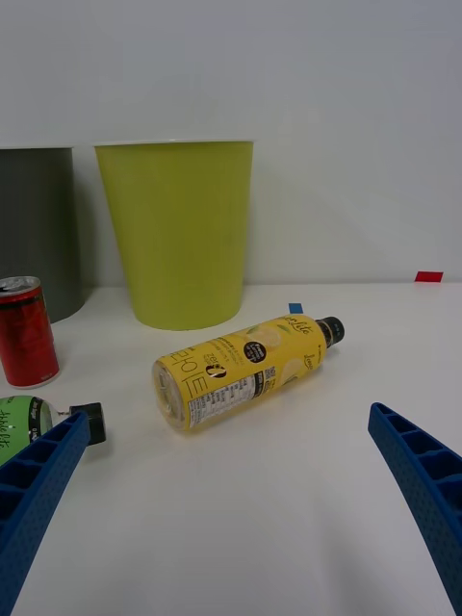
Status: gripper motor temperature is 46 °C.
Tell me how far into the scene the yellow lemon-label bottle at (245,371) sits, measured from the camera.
318 mm from the camera.

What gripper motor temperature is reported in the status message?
The reported gripper motor temperature is 46 °C.

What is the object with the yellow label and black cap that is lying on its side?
It is a drink bottle.

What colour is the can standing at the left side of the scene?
Red, with a dark band.

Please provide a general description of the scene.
Several drink containers and two bins are arranged on a white surface in front of a plain, pale wall. Two of the bottles are lying on their sides, while a can stands upright at the left. Blue gripper fingers are visible at both sides of the view.

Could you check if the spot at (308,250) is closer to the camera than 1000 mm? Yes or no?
yes

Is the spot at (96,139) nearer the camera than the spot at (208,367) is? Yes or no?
no

